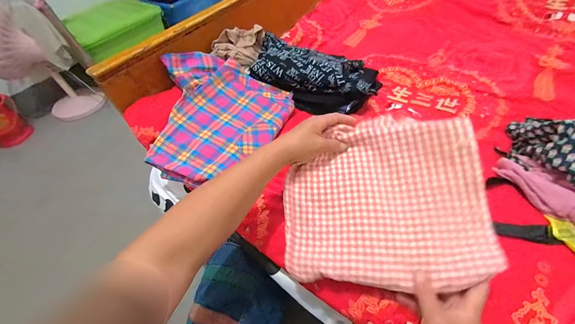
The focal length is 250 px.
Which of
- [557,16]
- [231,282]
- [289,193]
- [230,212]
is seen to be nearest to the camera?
[230,212]

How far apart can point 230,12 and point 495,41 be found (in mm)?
826

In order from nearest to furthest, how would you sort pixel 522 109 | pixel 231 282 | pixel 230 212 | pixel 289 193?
pixel 230 212
pixel 289 193
pixel 231 282
pixel 522 109

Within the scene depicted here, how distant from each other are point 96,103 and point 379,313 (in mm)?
1932

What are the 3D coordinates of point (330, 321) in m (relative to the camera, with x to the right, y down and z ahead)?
(0.072, 0.269, 0.422)

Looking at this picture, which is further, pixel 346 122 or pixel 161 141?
pixel 161 141

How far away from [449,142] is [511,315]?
0.780ft

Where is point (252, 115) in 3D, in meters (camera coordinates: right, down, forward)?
(-0.081, -0.107, 0.574)

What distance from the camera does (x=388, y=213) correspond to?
1.181ft

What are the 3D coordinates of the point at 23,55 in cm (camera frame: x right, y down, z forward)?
(-138.5, -56.0, 131.1)

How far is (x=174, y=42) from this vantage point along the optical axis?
59.5cm

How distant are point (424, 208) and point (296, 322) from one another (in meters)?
0.640

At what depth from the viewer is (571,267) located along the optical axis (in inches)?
13.82

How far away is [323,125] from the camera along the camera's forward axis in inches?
15.85

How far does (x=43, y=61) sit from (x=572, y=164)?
2216 mm

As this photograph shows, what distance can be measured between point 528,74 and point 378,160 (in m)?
0.654

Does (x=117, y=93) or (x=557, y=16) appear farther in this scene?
(x=557, y=16)

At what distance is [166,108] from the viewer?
1.810ft

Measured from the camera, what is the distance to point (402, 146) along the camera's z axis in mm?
378

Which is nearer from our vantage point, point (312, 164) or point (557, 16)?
point (312, 164)

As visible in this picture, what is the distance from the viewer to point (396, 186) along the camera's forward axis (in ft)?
1.238

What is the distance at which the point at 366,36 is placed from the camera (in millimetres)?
905

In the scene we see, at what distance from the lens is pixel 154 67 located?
1.914ft
